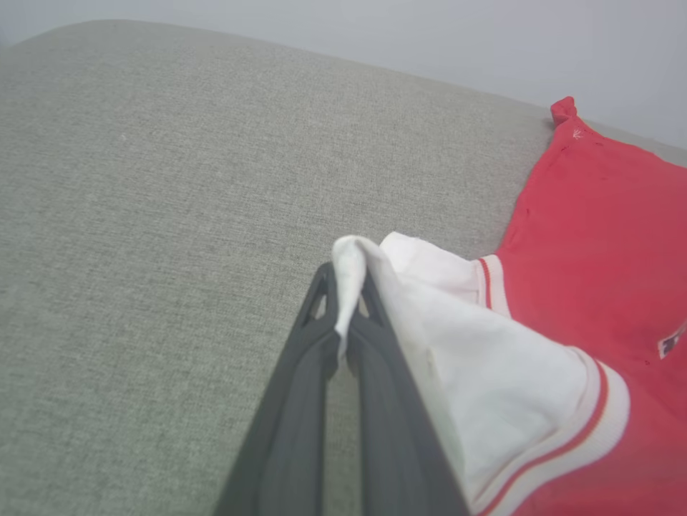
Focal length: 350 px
Would you say the point at x=110, y=249 or the point at x=291, y=112 is farther from the camera? It's the point at x=291, y=112.
Would you say the point at x=680, y=46 or the point at x=527, y=170 is farther from the camera? It's the point at x=680, y=46.
Would you say the point at x=274, y=67 or the point at x=394, y=39 is farther from the camera? It's the point at x=394, y=39.
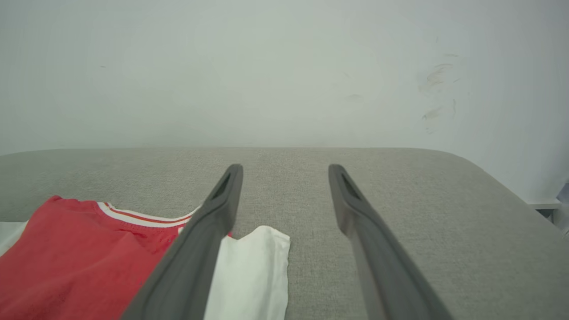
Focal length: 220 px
Would you say the point at x=257, y=176 or the point at x=242, y=86 is farther from the camera? It's the point at x=242, y=86.
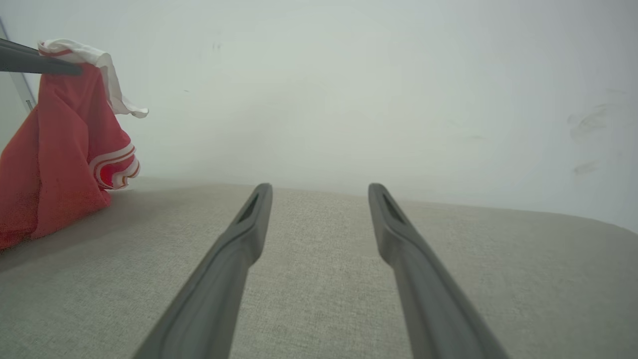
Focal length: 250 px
Would you say the garment at x=55, y=159 or the point at x=70, y=309 is farther from the camera? It's the garment at x=55, y=159.
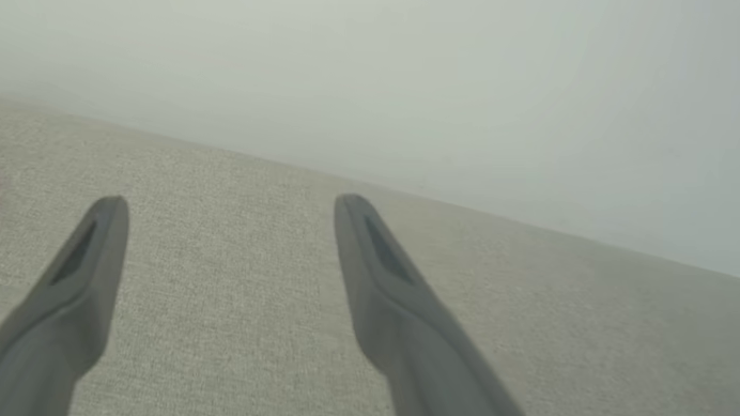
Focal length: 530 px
Would you say the point at x=21, y=233 or the point at x=667, y=126 is farther from the camera? It's the point at x=667, y=126.
